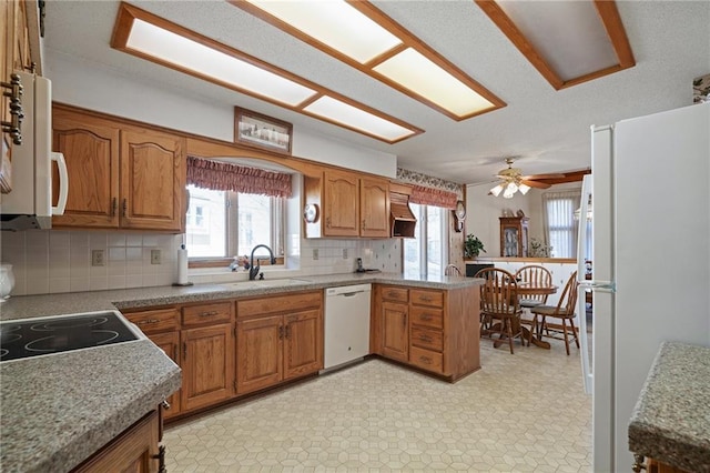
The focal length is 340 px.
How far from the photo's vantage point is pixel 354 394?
105 inches

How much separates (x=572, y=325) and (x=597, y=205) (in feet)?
9.79

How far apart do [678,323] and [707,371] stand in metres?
0.46

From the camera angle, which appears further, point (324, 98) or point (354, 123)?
point (354, 123)

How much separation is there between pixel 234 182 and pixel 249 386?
5.81 feet

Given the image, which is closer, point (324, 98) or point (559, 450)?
point (559, 450)

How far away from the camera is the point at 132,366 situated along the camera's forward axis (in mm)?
899

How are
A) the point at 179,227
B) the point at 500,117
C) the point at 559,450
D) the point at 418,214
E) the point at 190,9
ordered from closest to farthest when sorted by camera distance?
the point at 190,9 → the point at 559,450 → the point at 179,227 → the point at 500,117 → the point at 418,214

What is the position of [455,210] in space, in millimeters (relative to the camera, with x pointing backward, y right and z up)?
(-5637, 1686, 438)

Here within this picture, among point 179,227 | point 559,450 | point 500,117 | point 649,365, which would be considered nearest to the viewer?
point 649,365

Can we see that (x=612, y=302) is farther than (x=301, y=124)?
No

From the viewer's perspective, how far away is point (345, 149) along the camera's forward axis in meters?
3.64

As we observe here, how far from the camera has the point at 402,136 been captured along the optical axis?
3451 millimetres

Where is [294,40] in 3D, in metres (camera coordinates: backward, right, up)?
(-1.86, -0.34, 1.09)

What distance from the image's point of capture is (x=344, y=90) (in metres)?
2.45

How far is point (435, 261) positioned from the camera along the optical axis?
214 inches

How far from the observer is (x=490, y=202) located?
22.2 ft

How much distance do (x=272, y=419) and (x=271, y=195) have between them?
2.07 meters

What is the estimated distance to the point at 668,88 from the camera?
94.8 inches

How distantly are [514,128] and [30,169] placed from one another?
3451mm

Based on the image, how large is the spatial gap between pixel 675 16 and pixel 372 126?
6.90 ft

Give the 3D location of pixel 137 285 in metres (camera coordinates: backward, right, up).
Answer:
(-2.50, -1.62, -0.37)

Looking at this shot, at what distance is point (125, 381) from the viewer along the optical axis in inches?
31.8
